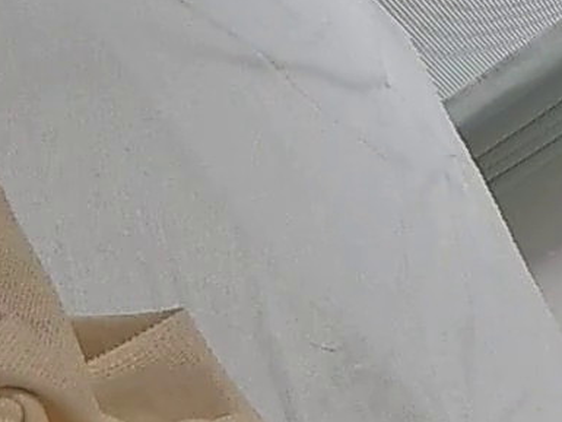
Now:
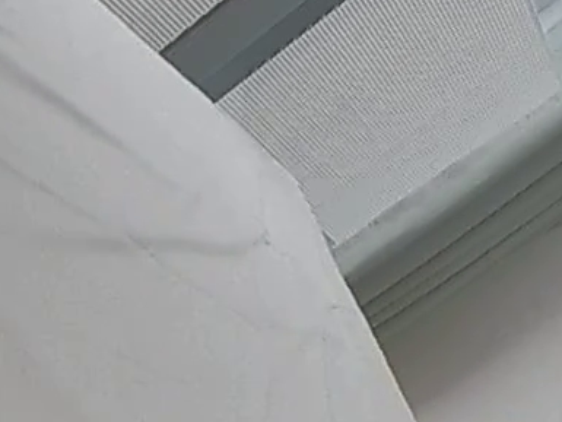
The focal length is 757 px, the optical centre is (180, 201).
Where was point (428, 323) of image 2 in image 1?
[536, 185]
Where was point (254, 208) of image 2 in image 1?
[373, 51]
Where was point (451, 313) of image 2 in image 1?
[561, 175]
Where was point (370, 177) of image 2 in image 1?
[482, 31]
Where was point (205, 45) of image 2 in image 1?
out of view
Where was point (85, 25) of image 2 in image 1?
out of view
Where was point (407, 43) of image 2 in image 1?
out of view
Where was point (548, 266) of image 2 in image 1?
out of view
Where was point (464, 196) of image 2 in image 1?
out of view
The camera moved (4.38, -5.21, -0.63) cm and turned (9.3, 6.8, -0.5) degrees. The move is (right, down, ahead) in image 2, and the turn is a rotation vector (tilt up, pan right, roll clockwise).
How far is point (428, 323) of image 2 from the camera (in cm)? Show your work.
Same point in image 1: (536, 185)
Lens distortion: too large to triangulate
Estimated depth ~ 212.4 cm
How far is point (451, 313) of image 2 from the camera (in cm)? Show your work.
Same point in image 1: (561, 175)
Lens distortion: too large to triangulate
Estimated depth ~ 210.0 cm
